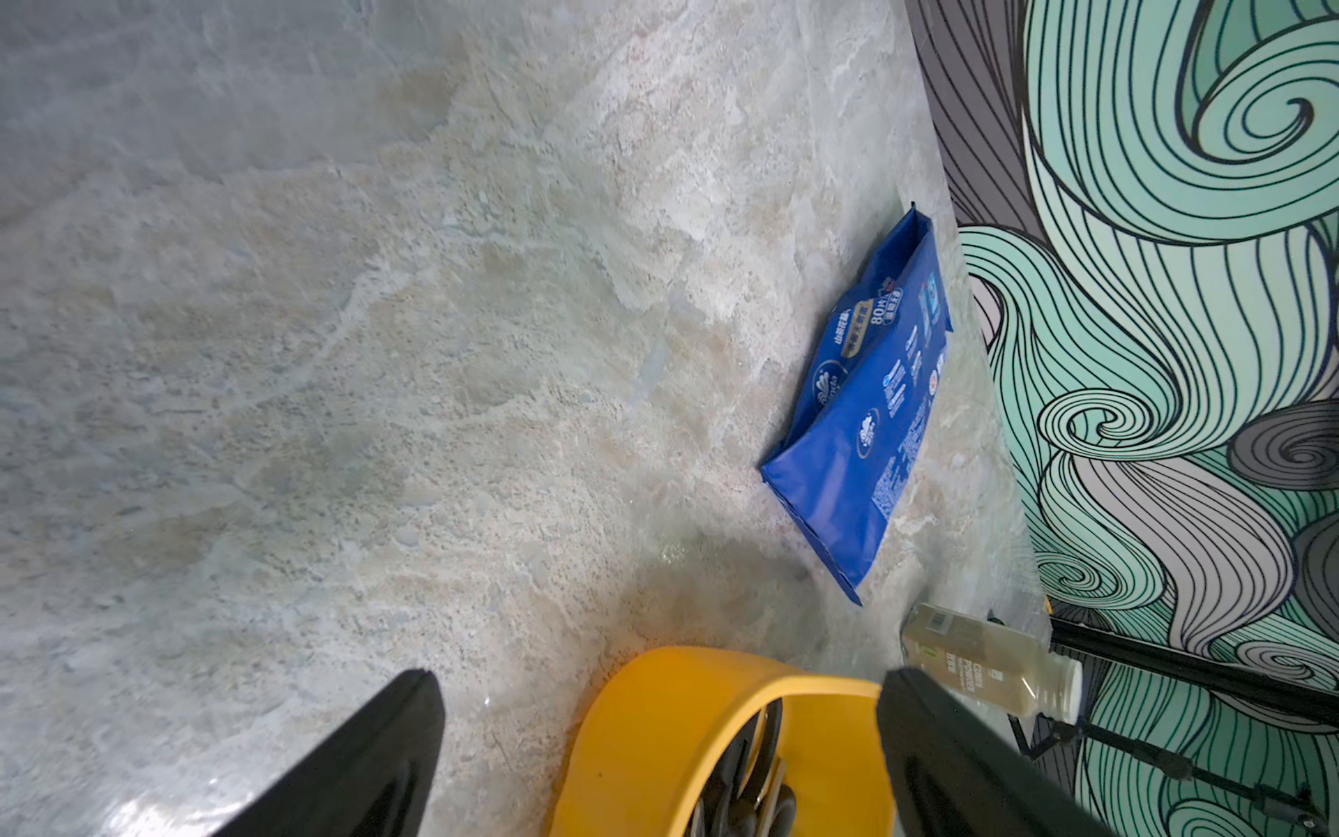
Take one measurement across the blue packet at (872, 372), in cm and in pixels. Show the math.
Real size ≈ 21.3 cm
Edges: (808, 541), (931, 222)
Size in the image = √((931 − 808)² + (541 − 222)²) = 342 px
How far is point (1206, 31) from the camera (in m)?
0.306
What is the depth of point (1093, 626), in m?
0.799
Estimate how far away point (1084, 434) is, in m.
0.560
